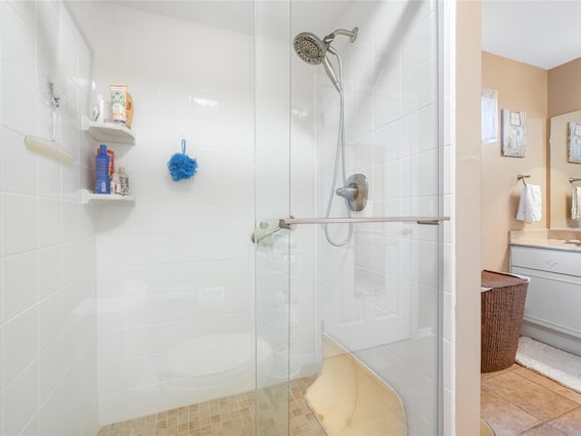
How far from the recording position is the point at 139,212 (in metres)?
1.42

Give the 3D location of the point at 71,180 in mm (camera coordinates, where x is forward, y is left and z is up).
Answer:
(1061, 916, 156)

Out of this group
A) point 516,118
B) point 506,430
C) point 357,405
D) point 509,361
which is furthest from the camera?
point 516,118

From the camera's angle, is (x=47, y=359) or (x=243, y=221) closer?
(x=47, y=359)

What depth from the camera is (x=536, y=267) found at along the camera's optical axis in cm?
221

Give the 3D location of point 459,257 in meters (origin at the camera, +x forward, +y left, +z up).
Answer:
(0.98, -0.60, -0.14)

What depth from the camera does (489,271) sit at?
2089 millimetres

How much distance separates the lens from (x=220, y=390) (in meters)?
1.54

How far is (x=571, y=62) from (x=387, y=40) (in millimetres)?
2469

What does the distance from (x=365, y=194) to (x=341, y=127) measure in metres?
0.32

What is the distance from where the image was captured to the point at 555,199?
2529 millimetres

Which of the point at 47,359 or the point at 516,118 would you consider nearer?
the point at 47,359

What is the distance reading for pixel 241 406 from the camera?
1.48 meters

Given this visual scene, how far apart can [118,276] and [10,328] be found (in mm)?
715

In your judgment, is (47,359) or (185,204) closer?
(47,359)

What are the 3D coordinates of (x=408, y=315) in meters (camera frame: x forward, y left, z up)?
(1.11, -0.48, -0.40)

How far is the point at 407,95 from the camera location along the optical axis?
1099 millimetres

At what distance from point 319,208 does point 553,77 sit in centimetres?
302

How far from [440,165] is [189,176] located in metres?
1.20

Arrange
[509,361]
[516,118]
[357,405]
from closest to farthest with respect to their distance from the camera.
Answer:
[357,405]
[509,361]
[516,118]

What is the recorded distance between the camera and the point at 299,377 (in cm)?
103

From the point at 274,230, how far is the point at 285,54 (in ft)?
2.22

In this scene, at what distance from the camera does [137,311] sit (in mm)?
1407
